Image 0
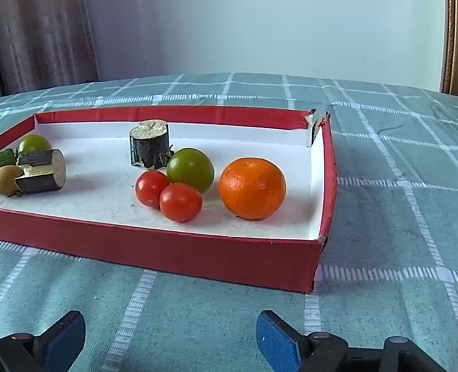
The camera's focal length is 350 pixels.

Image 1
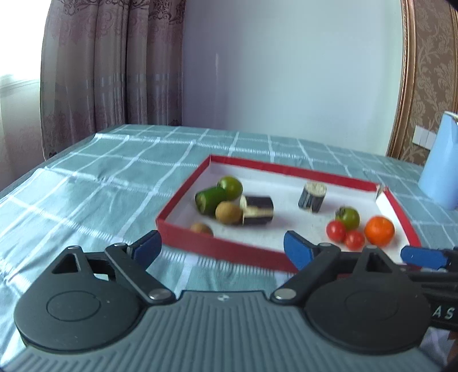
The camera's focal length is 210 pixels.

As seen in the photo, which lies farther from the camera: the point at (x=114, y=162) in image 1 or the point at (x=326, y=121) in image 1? I'd go with the point at (x=326, y=121) in image 1.
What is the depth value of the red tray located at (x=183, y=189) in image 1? Approximately 26.6 cm.
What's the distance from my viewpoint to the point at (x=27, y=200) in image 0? Its depth is about 26.3 cm.
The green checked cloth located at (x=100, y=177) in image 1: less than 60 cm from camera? Yes
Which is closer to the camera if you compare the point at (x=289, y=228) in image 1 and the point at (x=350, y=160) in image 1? The point at (x=289, y=228) in image 1, by the look of it.
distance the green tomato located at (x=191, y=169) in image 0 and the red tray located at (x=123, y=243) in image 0 My estimate is 8.4 cm.
